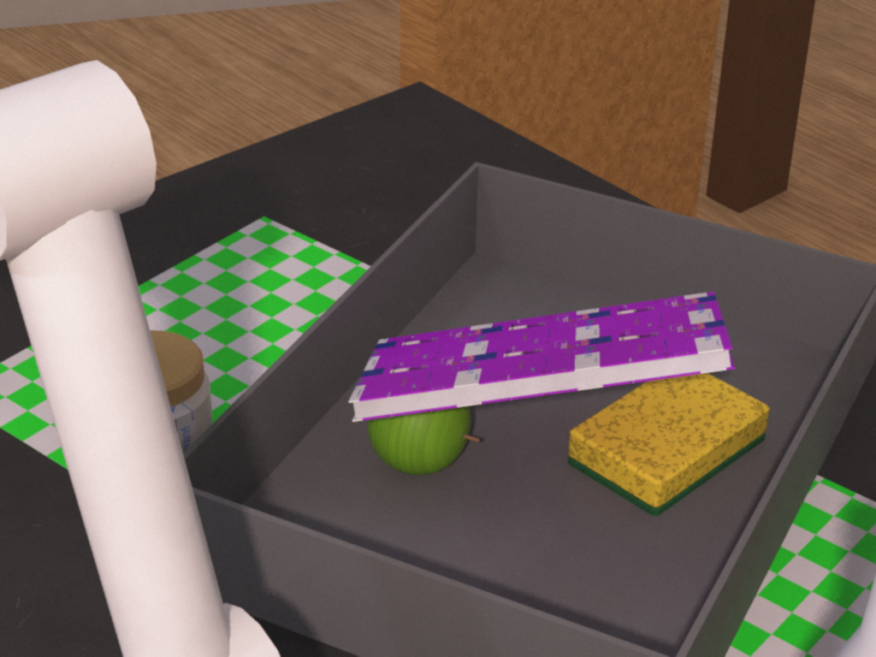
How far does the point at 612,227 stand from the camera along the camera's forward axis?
3.947ft

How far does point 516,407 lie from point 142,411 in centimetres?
44.1

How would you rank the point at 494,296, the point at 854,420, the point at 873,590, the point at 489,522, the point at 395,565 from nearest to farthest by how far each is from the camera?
the point at 873,590 → the point at 395,565 → the point at 489,522 → the point at 854,420 → the point at 494,296

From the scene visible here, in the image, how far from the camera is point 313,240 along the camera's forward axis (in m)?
1.28

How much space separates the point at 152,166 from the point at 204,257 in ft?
1.90

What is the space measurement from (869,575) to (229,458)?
0.37 meters

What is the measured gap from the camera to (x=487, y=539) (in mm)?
1009

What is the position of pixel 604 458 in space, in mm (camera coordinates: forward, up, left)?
(1039, -78, -100)

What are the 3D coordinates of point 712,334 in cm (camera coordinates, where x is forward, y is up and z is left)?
(95.3, -0.4, -15.1)

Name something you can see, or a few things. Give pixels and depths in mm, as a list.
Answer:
- book (543, 356): 970 mm

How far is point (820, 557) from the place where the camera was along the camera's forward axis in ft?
3.30

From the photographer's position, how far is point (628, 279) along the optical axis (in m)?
1.22

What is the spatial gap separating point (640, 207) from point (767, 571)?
0.30 meters

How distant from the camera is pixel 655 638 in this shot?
0.94 m

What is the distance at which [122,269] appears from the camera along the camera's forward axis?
696 mm

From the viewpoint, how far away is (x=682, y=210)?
256.3cm

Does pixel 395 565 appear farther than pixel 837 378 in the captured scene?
No

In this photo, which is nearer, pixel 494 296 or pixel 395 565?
pixel 395 565
